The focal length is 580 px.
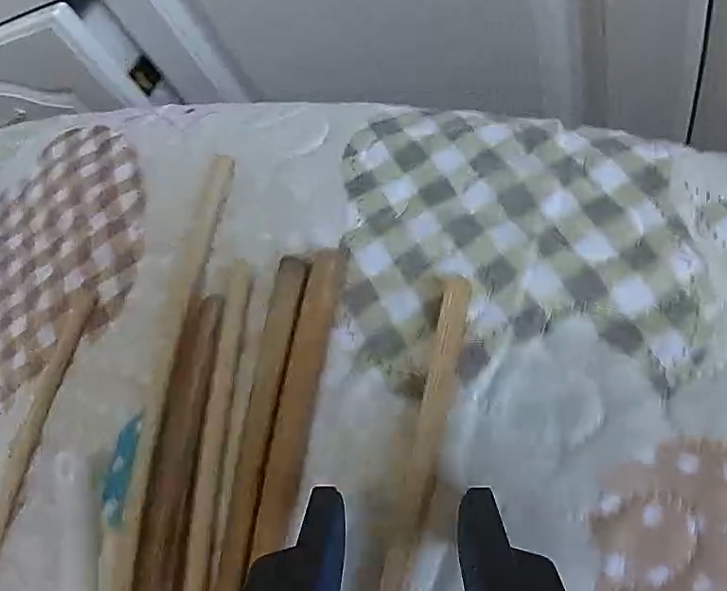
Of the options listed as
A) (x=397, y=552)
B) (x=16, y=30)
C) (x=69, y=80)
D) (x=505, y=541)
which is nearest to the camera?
(x=505, y=541)

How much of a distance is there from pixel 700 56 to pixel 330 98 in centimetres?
28.3

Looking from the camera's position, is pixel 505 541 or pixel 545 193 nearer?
pixel 505 541

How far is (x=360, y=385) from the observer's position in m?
0.147

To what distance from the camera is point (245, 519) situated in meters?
0.137

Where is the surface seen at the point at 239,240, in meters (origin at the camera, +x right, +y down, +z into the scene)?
(-0.039, -0.018, 0.180)

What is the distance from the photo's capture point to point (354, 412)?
0.144m

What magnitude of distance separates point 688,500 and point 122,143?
235mm

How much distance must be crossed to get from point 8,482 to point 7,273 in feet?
0.311

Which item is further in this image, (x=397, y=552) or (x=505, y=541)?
(x=397, y=552)

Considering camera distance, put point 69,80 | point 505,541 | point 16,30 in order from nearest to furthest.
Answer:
point 505,541, point 16,30, point 69,80

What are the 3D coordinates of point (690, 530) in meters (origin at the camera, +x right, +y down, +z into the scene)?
(0.072, 0.050, 0.106)

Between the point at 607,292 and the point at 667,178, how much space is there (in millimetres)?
40

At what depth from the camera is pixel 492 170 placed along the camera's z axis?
6.33 inches

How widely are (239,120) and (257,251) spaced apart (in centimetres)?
6.1

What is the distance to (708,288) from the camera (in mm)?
126

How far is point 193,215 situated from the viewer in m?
0.192

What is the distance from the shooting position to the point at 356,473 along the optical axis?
13.7 cm

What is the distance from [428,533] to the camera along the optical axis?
0.126m

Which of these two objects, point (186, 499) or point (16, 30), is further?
point (16, 30)

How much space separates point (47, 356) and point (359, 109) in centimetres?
14.0

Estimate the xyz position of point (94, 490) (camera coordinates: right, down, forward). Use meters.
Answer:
(-0.084, 0.058, 0.159)

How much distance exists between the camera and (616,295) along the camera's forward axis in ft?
0.439
